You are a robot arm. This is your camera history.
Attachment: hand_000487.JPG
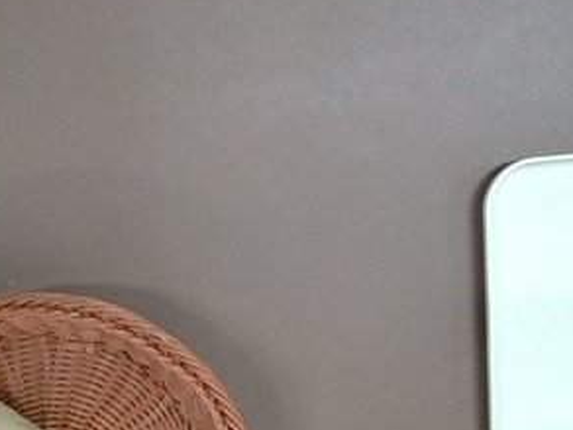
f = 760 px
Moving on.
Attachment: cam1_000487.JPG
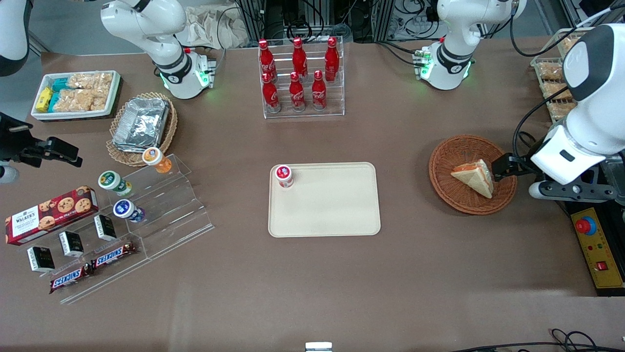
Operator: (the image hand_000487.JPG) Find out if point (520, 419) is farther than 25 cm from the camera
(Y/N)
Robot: Y.
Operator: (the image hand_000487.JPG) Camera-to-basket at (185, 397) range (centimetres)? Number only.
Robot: 51.1
